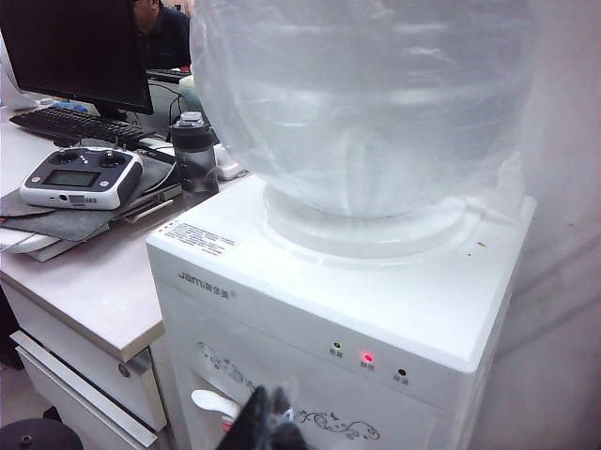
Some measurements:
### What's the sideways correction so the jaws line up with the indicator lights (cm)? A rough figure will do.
right 5cm

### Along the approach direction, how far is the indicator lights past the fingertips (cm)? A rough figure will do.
14cm

